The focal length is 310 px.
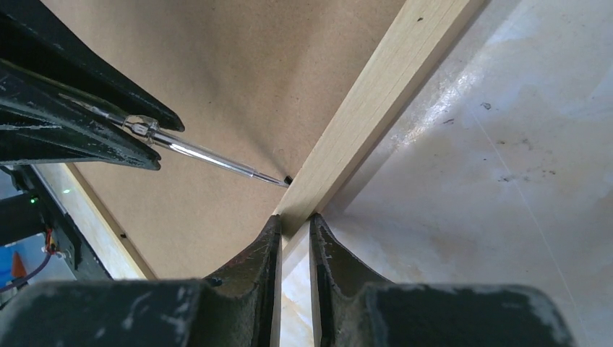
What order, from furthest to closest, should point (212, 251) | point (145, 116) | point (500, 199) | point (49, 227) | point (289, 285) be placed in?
point (49, 227), point (212, 251), point (289, 285), point (145, 116), point (500, 199)

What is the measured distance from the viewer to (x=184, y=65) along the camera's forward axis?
0.553 ft

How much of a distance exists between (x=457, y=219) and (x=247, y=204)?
0.106 m

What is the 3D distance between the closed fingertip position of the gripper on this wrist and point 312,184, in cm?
2.5

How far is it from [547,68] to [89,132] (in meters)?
0.151

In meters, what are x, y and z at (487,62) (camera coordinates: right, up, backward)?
(0.055, 0.034, -0.094)

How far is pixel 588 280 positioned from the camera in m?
0.096

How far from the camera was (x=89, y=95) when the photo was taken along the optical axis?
12.3cm

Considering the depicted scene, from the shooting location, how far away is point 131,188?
10.23 inches

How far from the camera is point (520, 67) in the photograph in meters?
0.089

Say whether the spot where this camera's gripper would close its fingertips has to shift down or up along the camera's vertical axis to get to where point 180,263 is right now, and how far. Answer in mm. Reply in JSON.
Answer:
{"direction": "down", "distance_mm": 49}

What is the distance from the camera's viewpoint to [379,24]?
102 millimetres

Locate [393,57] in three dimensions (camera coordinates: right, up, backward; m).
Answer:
(0.027, 0.037, -0.098)

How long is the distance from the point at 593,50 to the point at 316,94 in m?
0.083

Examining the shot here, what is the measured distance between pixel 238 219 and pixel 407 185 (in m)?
0.102

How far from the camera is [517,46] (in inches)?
3.46

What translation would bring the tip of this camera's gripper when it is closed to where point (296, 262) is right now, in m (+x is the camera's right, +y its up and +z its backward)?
(-0.002, -0.028, -0.024)

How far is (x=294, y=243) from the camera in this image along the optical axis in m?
0.156

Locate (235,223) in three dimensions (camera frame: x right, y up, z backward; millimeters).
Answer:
(-42, -28, -185)

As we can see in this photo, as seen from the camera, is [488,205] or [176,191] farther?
[176,191]

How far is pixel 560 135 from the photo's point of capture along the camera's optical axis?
0.089 m

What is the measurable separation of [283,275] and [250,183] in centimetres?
5.8

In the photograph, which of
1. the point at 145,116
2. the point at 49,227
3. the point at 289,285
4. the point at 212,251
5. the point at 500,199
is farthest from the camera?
the point at 49,227

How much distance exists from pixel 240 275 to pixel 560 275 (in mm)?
101

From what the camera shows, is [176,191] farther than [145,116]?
Yes

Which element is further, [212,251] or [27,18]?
[212,251]

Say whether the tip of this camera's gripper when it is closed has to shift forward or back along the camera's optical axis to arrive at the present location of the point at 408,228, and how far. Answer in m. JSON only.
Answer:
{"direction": "back", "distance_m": 0.022}
